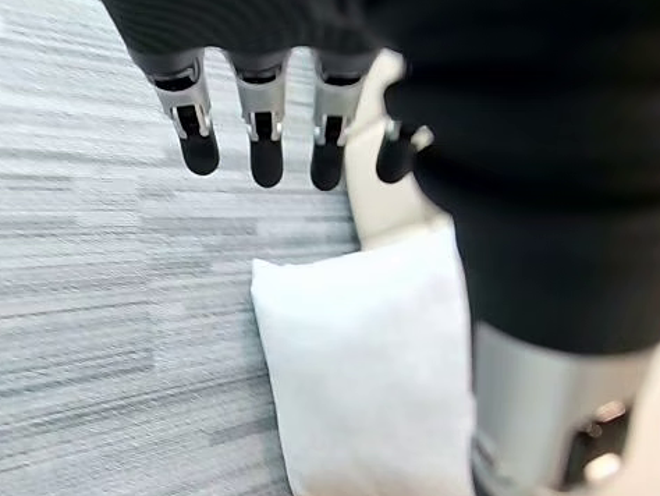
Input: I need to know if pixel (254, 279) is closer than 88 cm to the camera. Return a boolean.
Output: True
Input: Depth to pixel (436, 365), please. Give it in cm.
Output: That's 47 cm.
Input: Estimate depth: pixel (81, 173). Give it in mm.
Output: 604 mm.
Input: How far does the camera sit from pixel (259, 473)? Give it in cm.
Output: I'd estimate 62 cm.
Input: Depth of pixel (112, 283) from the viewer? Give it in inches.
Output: About 23 in from the camera.
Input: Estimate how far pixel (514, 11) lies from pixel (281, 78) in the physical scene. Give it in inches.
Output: Roughly 5 in in a straight line.
